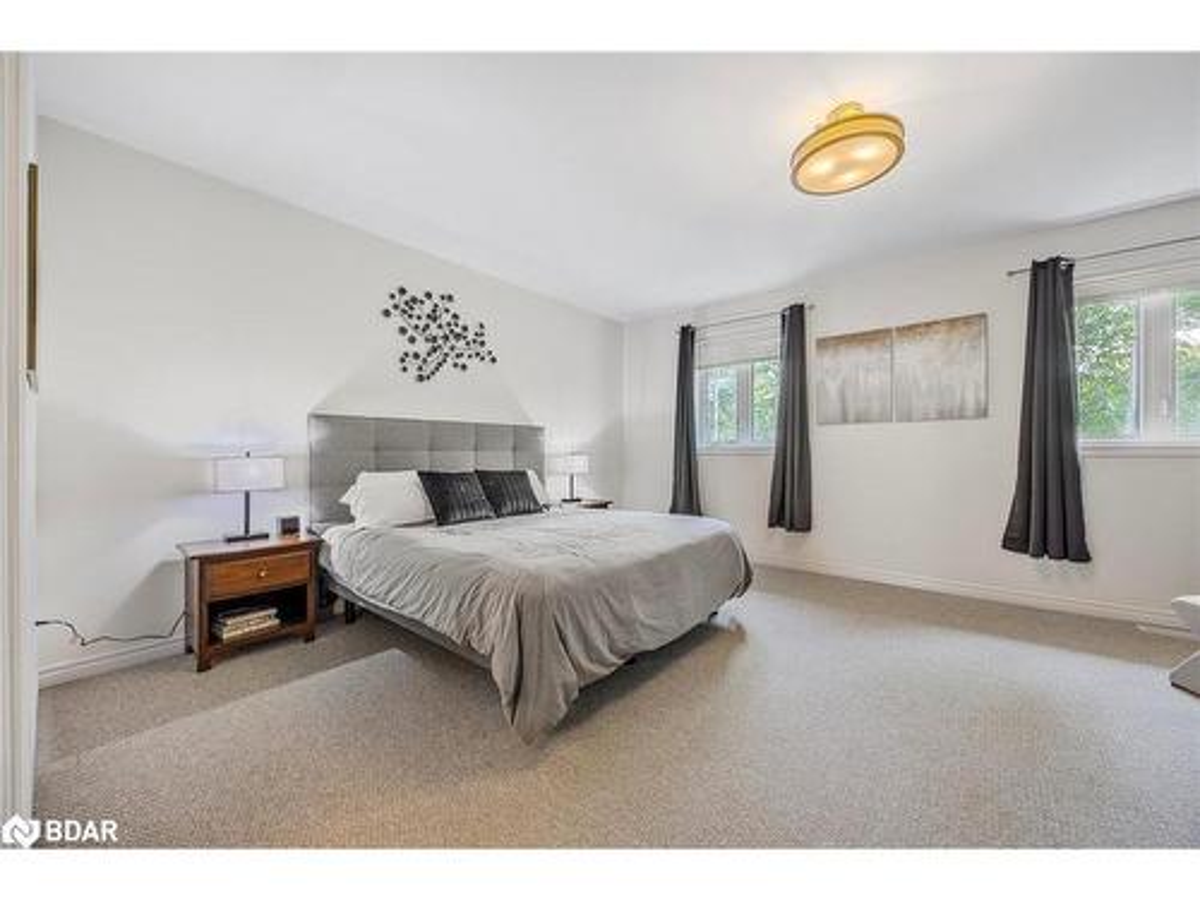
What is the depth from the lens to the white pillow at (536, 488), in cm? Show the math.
Edges: (531, 469), (545, 507)
Real span parallel to the image plane ≈ 32.0 cm
Apparent span = √((545 - 531)² + (507 - 469)²) = 40 px
Focal length ≈ 460 px
Distance = focal length × real span / apparent span = 460 × 32.0 / 40 = 368.0 cm
